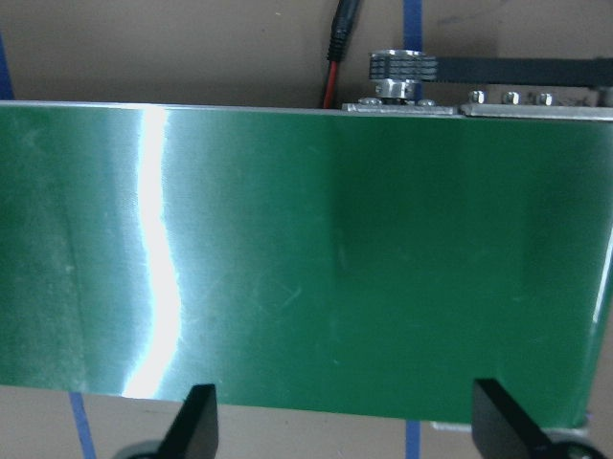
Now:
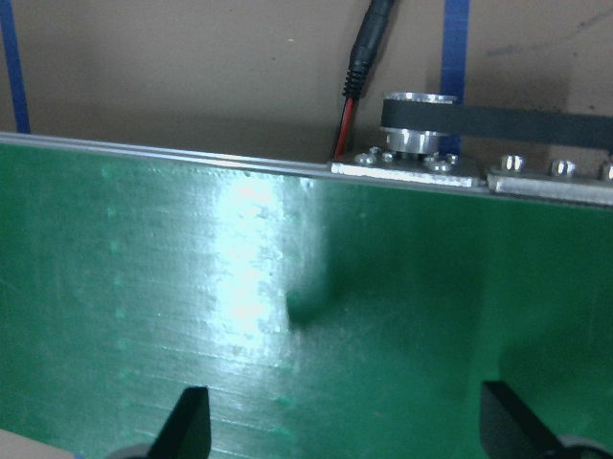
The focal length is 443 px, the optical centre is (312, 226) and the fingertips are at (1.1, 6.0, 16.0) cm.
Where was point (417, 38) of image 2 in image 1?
[383, 11]
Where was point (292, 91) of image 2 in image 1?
[282, 57]
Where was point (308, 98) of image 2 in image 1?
[296, 64]
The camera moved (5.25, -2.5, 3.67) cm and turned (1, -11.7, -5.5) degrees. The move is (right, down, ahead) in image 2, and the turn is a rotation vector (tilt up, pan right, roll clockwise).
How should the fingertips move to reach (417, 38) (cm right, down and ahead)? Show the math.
Match in image 1: (383, 11)
Lens distortion: small
With the camera's turn undone = (383, 11) rotated by (-1, 11.7, 5.5) degrees = (501, 20)
Parallax in x = 501 - 417 = 84 px
Pixels from centre = 501 - 312 = 189 px
Depth = (focal length · move right - pixels from centre · move ahead) / parallax = (443 · 5.25 - 189 · 3.67) / 84 = (2325.75 - 693.63) / 84 = 1632.12 / 84 = 19.4 cm
Right of the camera = (x - centre x) · depth / focal length = (417 - 312) · 19.4 / 443 = 4.6 cm
Down from the camera = (y - centre y) · depth / focal length = (38 - 226) · 19.4 / 443 = -8.2 cm
From the fingertips = (right, down, depth) - fingertips = (4.6, -8.2, 19.4) - (1.1, 6.0, 16.0) = (3.5, -14.2, 3.4) cm
Would the fingertips close on that exact spot? no
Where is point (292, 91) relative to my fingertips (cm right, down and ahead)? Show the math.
Match in image 1: (282, 57)
Lens distortion: small
With the camera's turn undone = (282, 57) rotated by (-1, 11.7, 5.5) degrees = (389, 66)
Parallax in x = 389 - 292 = 97 px
Pixels from centre = 389 - 312 = 77 px
Depth = (focal length · move right - pixels from centre · move ahead) / parallax = (443 · 5.25 - 77 · 3.67) / 97 = (2325.75 - 282.59) / 97 = 2043.16 / 97 = 21.1 cm
Right of the camera = (x - centre x) · depth / focal length = (292 - 312) · 21.1 / 443 = -1.0 cm
Down from the camera = (y - centre y) · depth / focal length = (91 - 226) · 21.1 / 443 = -6.4 cm
From the fingertips = (right, down, depth) - fingertips = (-1.0, -6.4, 21.1) - (1.1, 6.0, 16.0) = (-2.1, -12.4, 5.1) cm
Would the fingertips close on that exact spot? no
